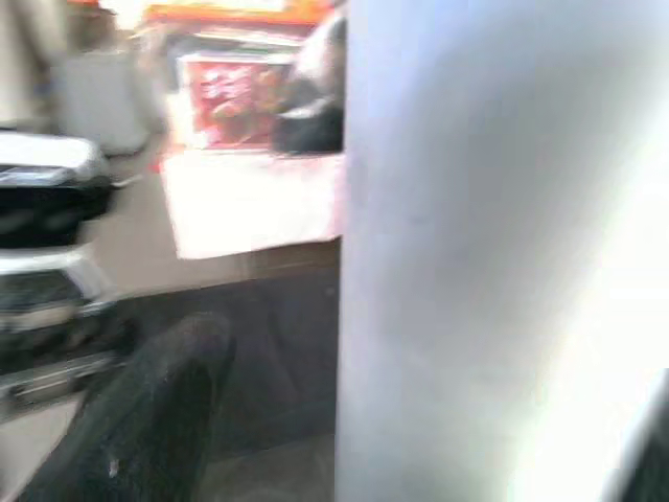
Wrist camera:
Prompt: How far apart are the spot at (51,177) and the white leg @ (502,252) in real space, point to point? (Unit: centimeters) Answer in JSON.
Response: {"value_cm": 17.7}

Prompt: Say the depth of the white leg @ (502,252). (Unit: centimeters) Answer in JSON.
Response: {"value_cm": 5.4}

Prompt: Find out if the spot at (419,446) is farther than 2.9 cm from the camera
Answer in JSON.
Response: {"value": true}

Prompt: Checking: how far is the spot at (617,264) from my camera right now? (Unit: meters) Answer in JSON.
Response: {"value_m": 0.053}

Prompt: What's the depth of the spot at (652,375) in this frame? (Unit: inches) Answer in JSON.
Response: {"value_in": 2.2}

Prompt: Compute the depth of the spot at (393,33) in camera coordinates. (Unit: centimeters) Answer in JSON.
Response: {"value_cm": 5.0}

